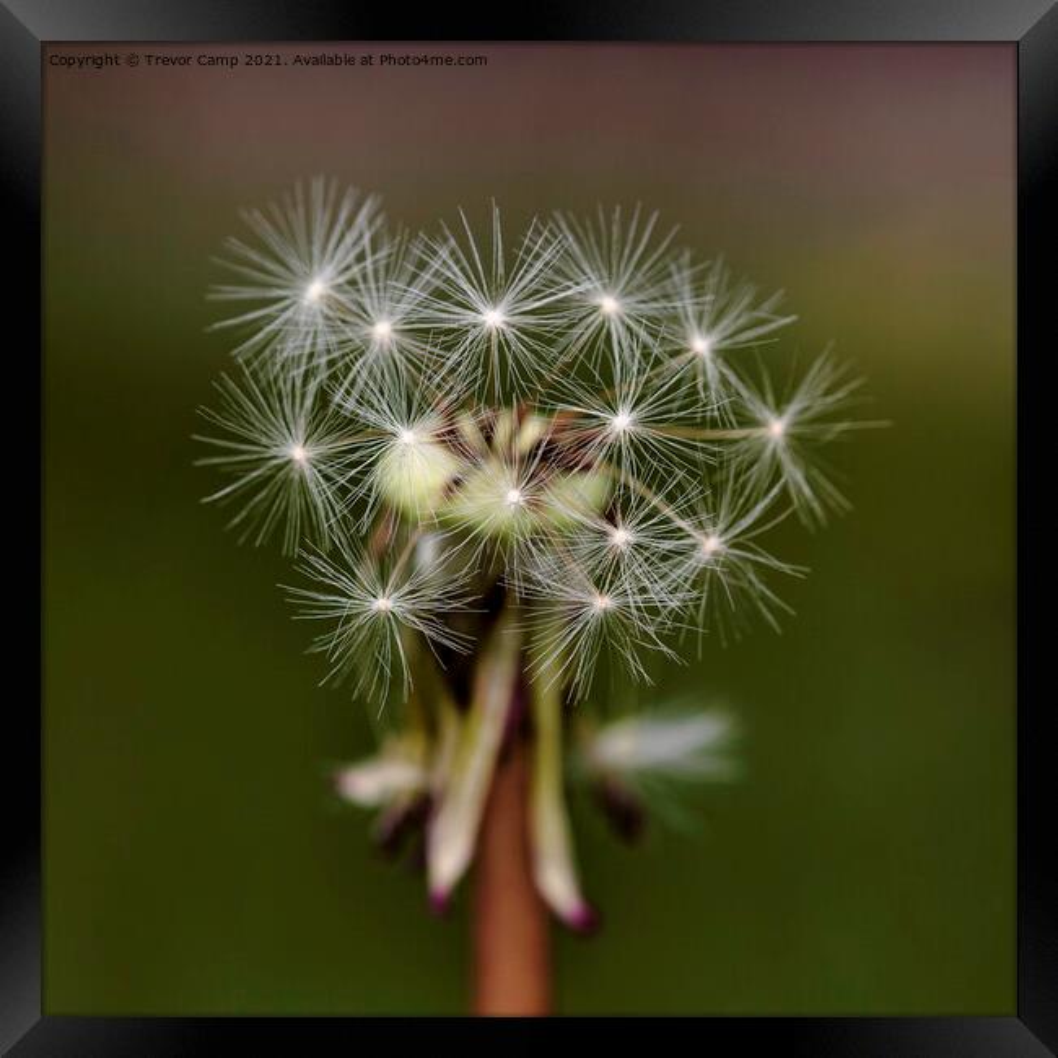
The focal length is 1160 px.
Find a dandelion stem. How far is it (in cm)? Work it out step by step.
Pixel: (510, 904)
Edges: (510, 1014), (513, 741)
Span in the image = √((513 - 510)² + (1014 - 741)²) = 273 px
Real span ≈ 1.6 cm
Depth = focal length · real span / span in the image = 1160 · 1.6 / 273 = 6.8 cm
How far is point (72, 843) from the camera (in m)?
0.068
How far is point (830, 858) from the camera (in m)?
0.069
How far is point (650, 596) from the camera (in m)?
0.064
